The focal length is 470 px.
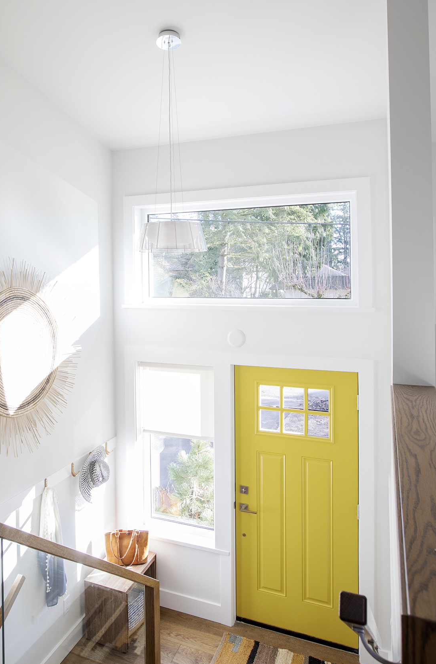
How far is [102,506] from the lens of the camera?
334cm

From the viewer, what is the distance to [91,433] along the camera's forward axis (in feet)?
10.5

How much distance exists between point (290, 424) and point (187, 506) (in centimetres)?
103

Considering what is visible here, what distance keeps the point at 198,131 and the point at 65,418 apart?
2047 mm

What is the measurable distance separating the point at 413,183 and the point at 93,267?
2.24 meters

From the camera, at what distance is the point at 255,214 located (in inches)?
127

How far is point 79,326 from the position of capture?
3.01m

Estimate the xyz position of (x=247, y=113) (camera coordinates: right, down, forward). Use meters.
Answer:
(0.17, -1.30, 2.76)

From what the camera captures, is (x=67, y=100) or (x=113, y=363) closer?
(x=67, y=100)

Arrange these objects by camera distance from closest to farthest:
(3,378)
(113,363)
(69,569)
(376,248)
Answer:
(69,569) < (3,378) < (376,248) < (113,363)

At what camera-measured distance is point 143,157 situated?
336 centimetres

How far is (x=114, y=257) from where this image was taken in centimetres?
346

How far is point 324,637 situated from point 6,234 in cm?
320

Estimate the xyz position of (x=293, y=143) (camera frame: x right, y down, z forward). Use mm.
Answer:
(483, -1216, 3015)

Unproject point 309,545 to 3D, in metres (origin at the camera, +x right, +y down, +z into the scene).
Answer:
(0.62, 1.44, 3.20)

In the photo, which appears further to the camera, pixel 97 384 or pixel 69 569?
pixel 97 384

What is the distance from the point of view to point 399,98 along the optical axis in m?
1.47

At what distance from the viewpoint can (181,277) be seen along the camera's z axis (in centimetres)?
343

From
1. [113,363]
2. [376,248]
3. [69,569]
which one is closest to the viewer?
[69,569]

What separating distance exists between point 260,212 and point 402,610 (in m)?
2.96

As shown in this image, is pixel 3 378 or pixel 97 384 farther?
pixel 97 384

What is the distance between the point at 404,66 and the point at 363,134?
149cm

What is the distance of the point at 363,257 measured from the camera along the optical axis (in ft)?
9.59
